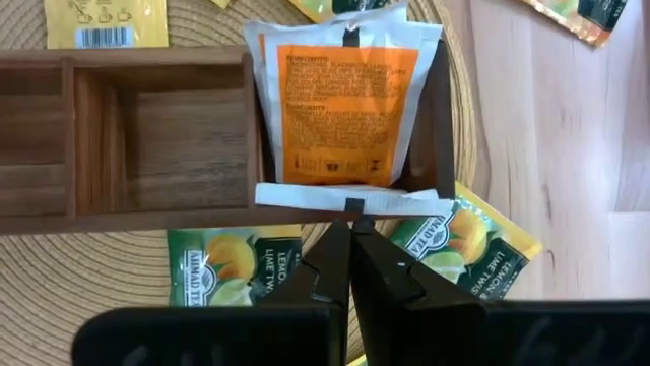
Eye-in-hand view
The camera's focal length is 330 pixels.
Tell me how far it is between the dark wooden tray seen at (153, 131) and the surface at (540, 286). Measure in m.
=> Roughly 0.246 m
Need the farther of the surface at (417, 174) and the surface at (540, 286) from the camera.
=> The surface at (540, 286)
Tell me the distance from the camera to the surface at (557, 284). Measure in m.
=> Roughly 0.201 m
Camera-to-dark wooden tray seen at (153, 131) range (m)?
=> Roughly 0.183 m
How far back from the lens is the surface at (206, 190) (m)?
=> Roughly 0.185 m
